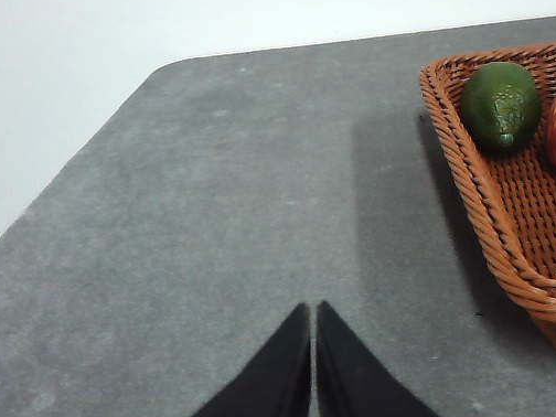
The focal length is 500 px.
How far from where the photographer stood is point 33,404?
0.875ft

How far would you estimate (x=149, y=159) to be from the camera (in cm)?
48.2

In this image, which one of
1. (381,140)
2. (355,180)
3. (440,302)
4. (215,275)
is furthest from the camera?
(381,140)

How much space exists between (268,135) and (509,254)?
308mm

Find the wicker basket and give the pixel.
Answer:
[503,231]

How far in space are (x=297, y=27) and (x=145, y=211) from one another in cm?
40.7

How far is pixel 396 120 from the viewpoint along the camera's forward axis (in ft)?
1.530

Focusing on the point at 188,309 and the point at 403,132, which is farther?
the point at 403,132

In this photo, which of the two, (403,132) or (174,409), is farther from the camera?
(403,132)

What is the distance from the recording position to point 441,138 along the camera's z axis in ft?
1.000

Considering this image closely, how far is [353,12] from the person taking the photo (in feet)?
2.212

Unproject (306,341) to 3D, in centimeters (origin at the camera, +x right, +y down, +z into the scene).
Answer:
(0.6, 2.7, 10.2)

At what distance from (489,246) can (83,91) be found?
0.710m

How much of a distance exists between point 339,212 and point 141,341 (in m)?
0.156

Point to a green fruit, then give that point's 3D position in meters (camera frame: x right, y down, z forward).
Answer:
[499, 102], at (0.154, -0.074, 0.338)

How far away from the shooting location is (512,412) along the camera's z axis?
21.5cm

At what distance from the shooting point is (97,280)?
342 millimetres

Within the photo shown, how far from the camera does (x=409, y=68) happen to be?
575 millimetres

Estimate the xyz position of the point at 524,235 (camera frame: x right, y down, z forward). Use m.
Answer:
(0.147, 0.016, 0.290)
